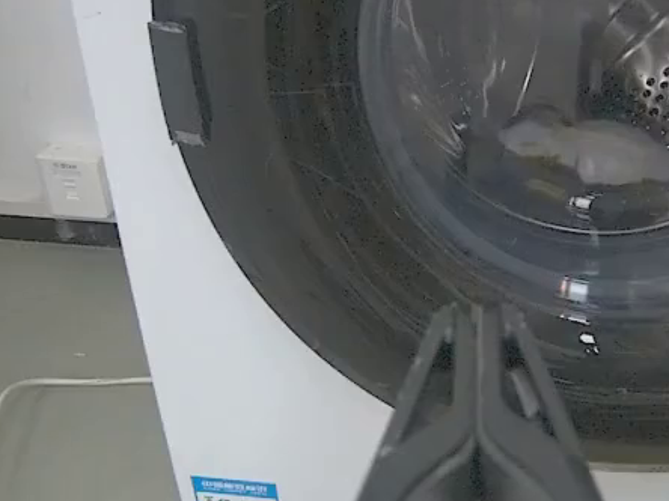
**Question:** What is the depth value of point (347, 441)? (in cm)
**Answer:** About 54.6 cm

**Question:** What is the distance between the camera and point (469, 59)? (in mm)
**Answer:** About 427 mm

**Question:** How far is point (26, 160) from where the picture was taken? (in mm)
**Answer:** About 1190 mm

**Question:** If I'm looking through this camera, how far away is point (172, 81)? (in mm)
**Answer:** About 395 mm

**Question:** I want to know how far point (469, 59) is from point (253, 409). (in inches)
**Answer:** About 11.4 in

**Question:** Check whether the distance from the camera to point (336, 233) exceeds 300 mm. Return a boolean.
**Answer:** True

